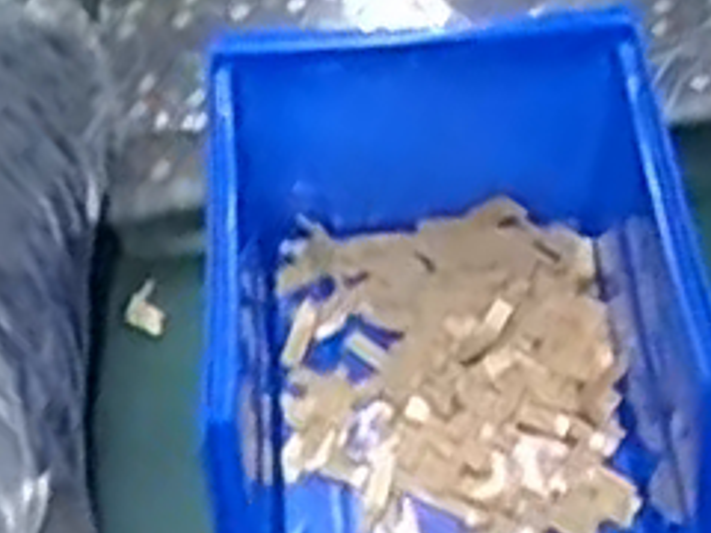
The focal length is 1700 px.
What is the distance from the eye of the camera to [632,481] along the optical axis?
1.328ft

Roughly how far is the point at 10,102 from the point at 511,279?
0.136 meters

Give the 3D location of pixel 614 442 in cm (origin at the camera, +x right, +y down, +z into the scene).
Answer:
(6.2, 4.2, 41.0)

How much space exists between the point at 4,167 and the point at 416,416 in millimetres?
116

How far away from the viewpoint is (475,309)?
0.434m

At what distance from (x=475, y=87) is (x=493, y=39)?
0.019 metres

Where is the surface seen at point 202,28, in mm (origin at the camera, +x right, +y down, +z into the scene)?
(-44, -69, 491)

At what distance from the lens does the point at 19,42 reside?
426 mm

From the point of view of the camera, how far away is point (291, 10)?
49.8cm

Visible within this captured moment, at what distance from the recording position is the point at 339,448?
413 mm

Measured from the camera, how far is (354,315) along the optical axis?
438mm

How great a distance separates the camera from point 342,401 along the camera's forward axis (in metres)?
0.419

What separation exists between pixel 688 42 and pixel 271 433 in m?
0.159

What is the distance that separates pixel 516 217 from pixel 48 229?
0.132 metres

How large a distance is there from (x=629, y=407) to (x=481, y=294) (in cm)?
5.0

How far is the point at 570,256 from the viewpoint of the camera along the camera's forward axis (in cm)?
44.6

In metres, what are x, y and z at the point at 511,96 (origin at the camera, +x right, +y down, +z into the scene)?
(0.039, -0.043, 0.422)

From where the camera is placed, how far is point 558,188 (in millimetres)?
442
